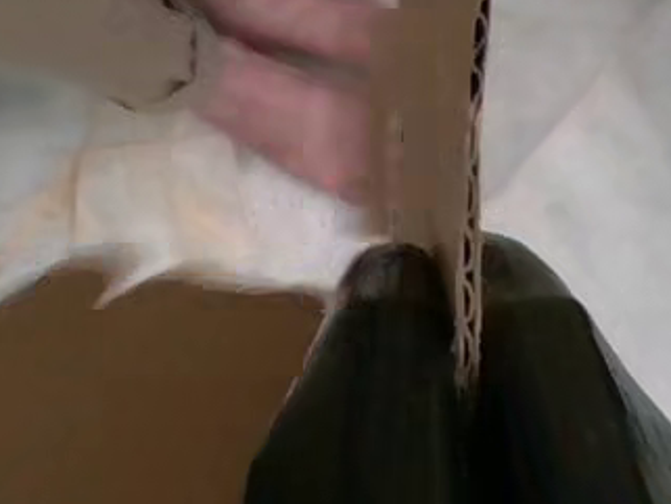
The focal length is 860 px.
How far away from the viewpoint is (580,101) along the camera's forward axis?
2.266 feet

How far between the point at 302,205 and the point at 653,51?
321mm

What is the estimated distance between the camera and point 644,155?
67.4cm

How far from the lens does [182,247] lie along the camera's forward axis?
2.356ft

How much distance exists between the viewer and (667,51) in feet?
2.254

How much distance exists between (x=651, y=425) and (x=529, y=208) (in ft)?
2.082

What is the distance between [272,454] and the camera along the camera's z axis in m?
0.062

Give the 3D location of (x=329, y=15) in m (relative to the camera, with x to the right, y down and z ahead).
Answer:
(-0.005, -0.194, 0.689)

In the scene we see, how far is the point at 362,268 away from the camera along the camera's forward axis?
0.259ft

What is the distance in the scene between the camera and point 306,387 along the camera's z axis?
6.5 centimetres

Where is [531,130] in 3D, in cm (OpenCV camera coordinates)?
(16.3, -10.0, 69.2)

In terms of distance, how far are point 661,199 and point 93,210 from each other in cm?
47.6

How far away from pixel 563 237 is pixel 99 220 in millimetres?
391

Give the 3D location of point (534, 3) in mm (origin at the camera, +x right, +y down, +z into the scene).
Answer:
(171, -215, 714)

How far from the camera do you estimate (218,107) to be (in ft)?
2.246

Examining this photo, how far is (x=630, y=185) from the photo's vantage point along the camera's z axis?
0.672 meters
